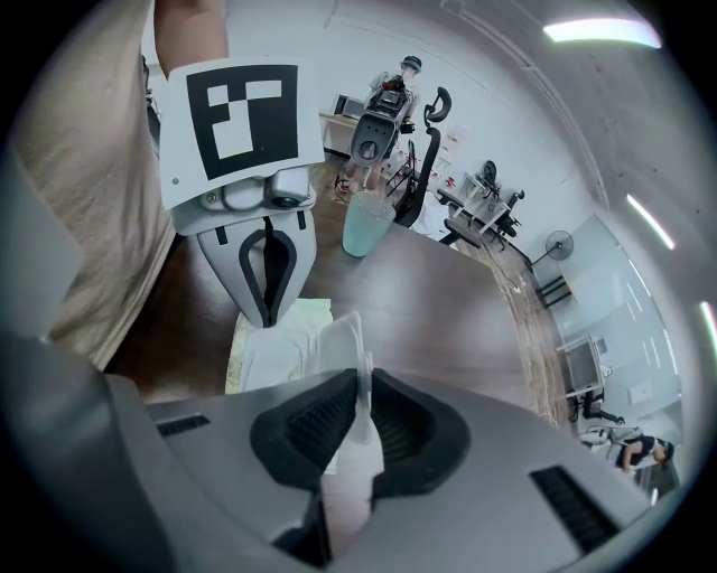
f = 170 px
The cup at pixel <370, 217> — real length? [mm] Return JSON. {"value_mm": 115}
Is the breadth of the cup at pixel <370, 217> smaller than 36 mm? Return JSON. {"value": false}
